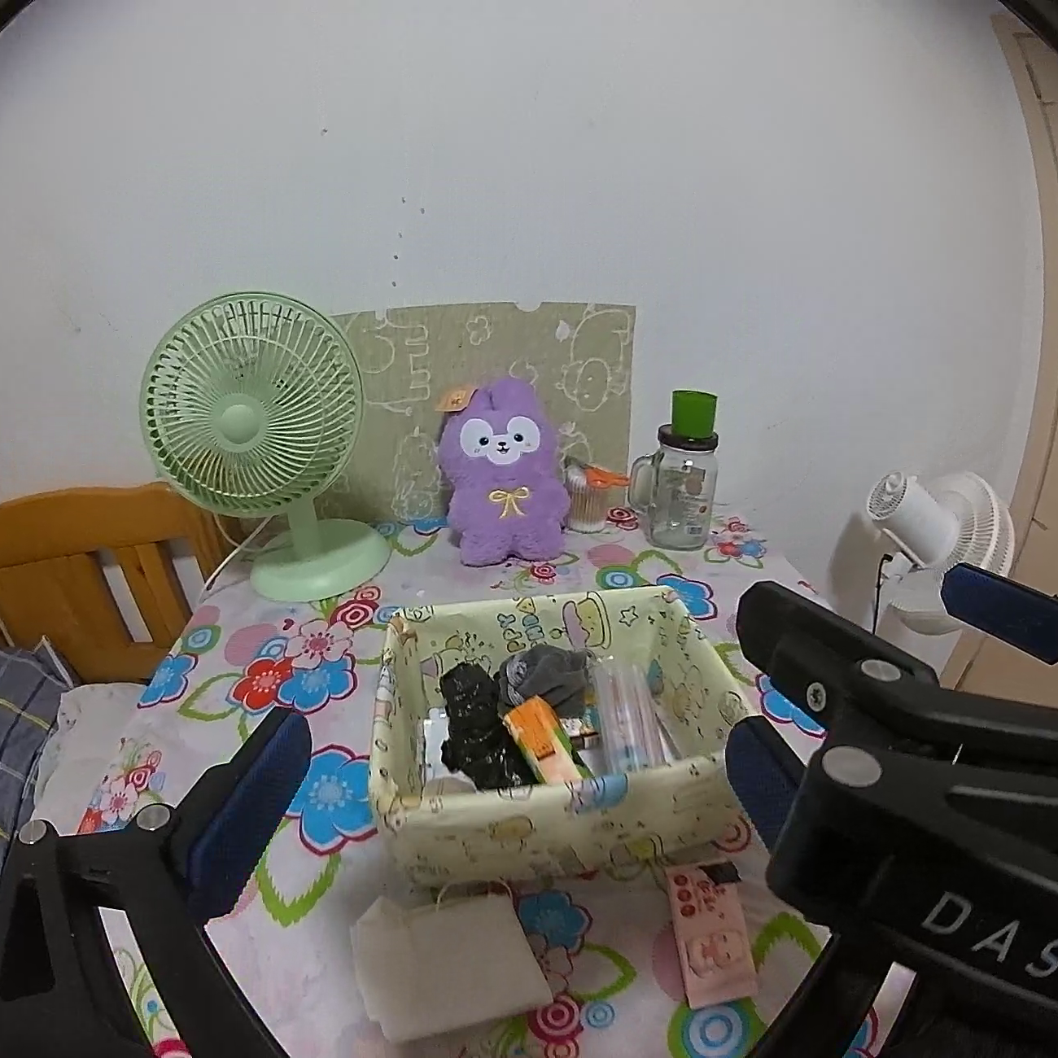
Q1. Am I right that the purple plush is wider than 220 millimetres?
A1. no

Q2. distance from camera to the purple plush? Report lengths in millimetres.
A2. 549

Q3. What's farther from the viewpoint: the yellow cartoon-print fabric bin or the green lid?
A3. green lid

